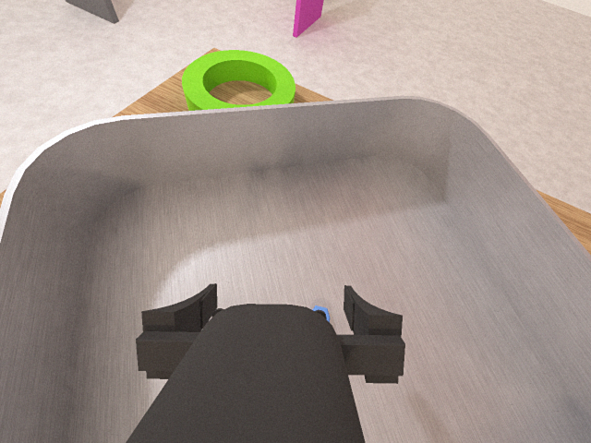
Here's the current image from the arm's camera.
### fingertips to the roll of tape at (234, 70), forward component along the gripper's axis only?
It's 18.6 centimeters.

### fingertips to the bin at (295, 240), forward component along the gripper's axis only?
It's 7.5 centimeters.

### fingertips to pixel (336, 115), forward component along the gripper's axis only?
It's 8.8 centimeters.

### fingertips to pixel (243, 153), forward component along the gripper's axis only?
It's 9.1 centimeters.

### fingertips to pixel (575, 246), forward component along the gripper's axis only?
It's 2.7 centimeters.

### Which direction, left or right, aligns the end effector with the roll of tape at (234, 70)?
Left, no doubt.

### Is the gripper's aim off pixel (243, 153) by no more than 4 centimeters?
No.

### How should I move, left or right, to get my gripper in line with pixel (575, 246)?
My answer: right.

